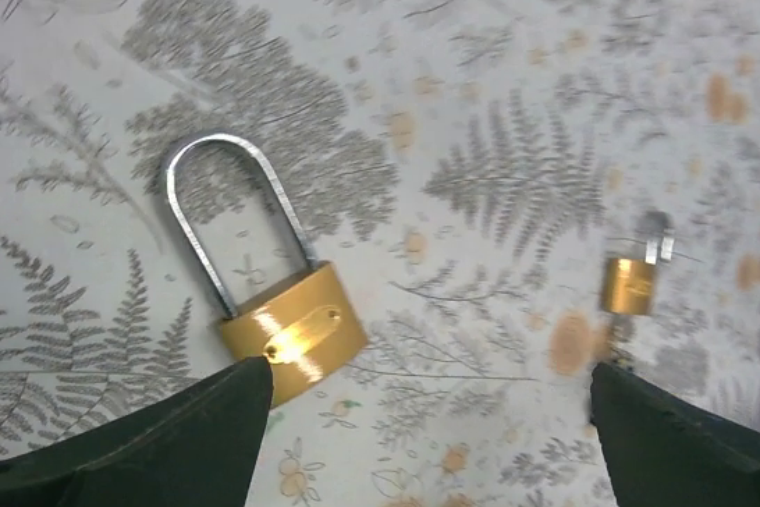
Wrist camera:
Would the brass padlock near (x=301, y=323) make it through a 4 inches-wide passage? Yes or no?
Yes
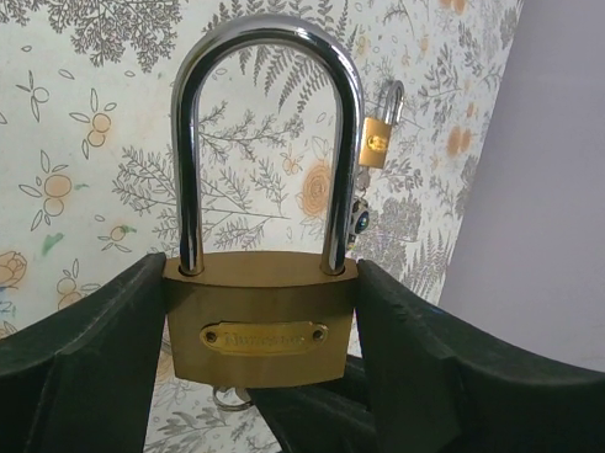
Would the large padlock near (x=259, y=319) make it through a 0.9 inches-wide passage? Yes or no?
No
